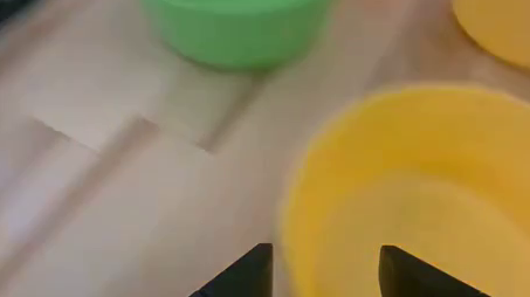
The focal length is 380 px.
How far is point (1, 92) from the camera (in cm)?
18.2
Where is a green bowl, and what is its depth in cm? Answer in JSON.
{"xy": [238, 23], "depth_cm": 16.2}
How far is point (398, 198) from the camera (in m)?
0.162
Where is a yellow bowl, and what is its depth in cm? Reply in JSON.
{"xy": [451, 174], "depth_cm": 16.2}
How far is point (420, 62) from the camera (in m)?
0.204
